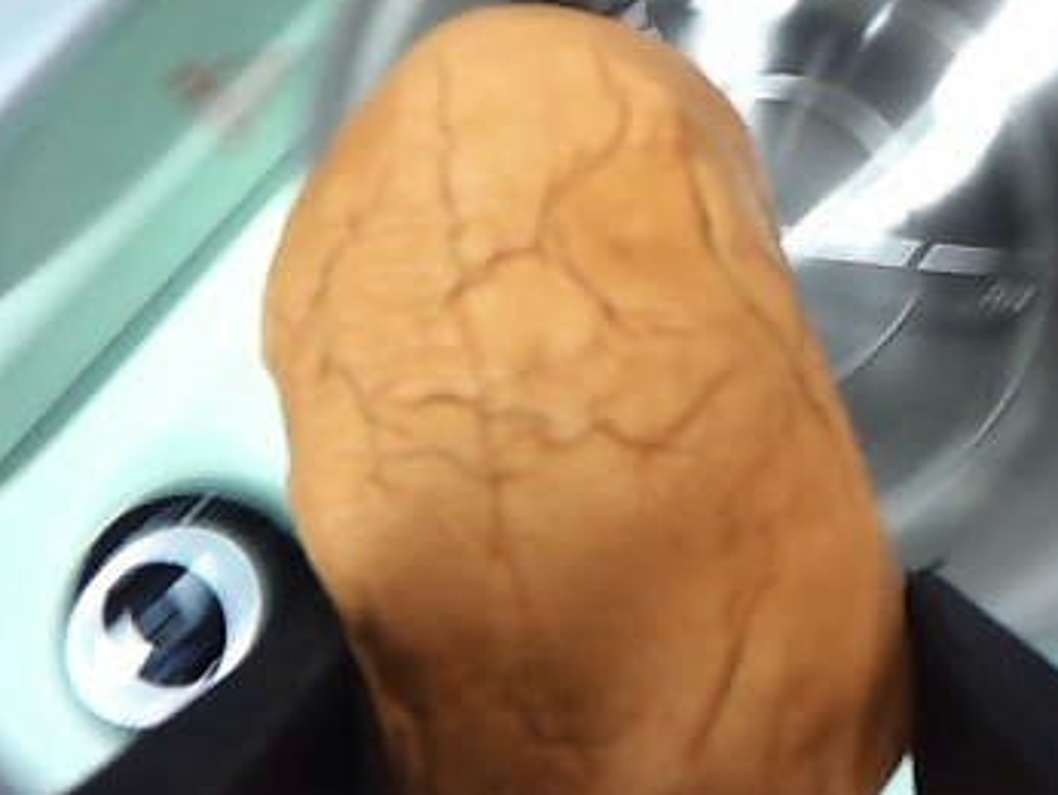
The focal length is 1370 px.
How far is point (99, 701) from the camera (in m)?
0.252
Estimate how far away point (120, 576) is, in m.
0.254
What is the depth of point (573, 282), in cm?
11.1
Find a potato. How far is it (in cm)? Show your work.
Position in the image: (591, 518)
Endpoints: (327, 588), (848, 431)
Apparent span = sqrt((848 - 327)^2 + (588 - 431)^2) = 544 px
Physical span: about 4.4 cm
Depth = focal length * physical span / apparent span = 1370 * 4.4 / 544 = 11.1 cm
